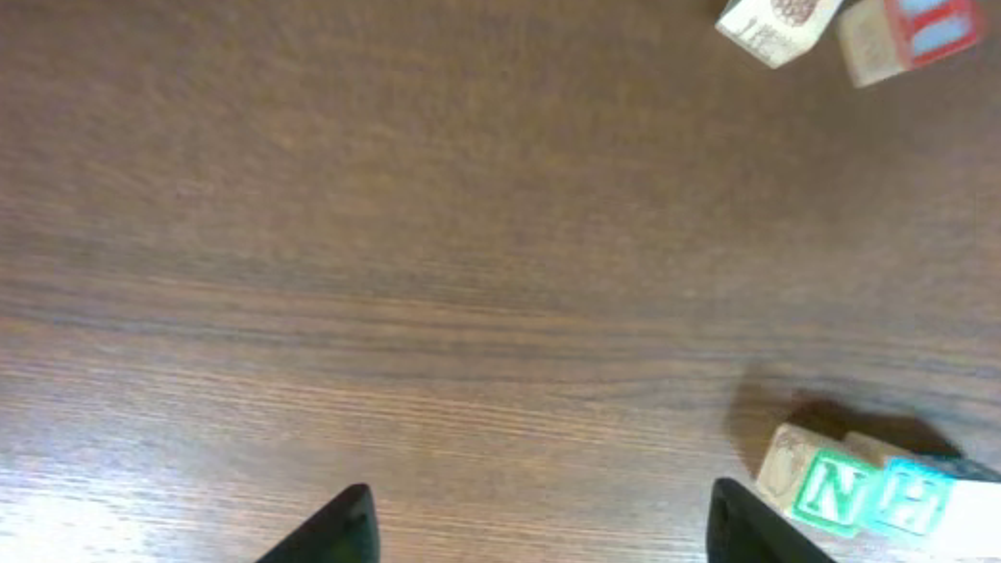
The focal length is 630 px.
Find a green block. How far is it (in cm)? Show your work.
Location: (842, 479)
Edge pixels: (822, 527), (849, 457)
Apparent size = √((849 − 822)² + (527 − 457)²) = 75 px
Physical size ≈ 2.9 cm
Depth = focal length × physical size ÷ apparent size = 630 × 2.9 ÷ 75 = 24.4 cm
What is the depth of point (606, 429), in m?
0.260
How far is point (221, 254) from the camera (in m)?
0.240
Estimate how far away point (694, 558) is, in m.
0.270
